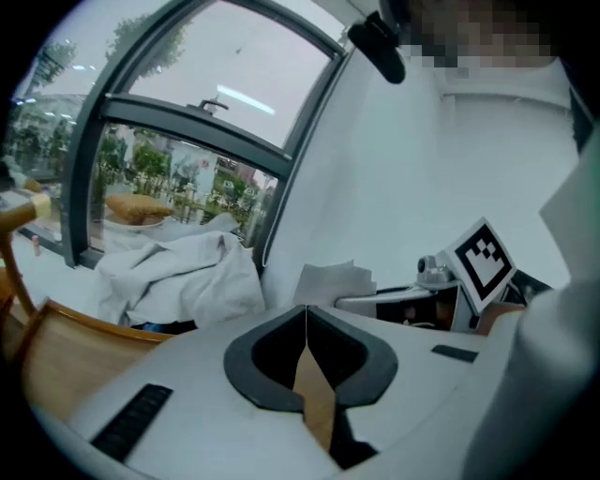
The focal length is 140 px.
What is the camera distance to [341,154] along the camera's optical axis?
37.8cm

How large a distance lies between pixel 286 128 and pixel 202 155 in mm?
363

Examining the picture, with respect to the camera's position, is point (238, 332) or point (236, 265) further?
point (236, 265)

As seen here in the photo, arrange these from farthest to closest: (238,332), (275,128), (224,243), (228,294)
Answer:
(275,128) > (224,243) > (228,294) > (238,332)

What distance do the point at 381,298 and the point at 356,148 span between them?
15.74 inches

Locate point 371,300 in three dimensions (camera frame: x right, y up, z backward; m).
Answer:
(0.067, -0.060, -0.122)

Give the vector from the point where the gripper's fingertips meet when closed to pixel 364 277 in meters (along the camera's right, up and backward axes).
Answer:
(0.068, 0.005, -0.054)

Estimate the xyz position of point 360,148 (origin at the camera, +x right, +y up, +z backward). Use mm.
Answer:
(166, 257, -351)

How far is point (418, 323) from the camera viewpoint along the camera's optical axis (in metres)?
0.098

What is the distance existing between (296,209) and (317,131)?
0.335 metres

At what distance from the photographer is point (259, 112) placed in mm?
445

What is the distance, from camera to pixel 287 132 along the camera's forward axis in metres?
0.528

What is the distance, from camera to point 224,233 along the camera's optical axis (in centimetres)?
41.1

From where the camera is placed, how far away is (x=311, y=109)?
0.496m

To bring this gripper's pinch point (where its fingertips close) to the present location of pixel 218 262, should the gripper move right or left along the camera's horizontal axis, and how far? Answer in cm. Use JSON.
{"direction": "left", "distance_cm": 26.6}

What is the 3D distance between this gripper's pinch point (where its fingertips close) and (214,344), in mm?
77

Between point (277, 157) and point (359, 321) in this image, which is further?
point (277, 157)

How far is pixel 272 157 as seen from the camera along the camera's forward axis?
20.19 inches

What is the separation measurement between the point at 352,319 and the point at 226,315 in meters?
0.340

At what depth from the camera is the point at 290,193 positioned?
0.554 m

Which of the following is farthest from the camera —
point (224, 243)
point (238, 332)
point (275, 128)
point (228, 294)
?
point (275, 128)

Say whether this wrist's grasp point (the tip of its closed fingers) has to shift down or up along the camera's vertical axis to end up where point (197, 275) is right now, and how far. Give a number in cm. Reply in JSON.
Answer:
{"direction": "down", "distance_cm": 5.5}

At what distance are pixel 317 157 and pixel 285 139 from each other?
20.0 centimetres

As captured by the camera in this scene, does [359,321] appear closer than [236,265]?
Yes

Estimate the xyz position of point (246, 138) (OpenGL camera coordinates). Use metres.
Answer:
(-0.206, 0.365, -0.434)

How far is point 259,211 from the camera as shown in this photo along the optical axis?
0.645 m

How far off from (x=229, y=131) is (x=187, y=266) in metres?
0.475
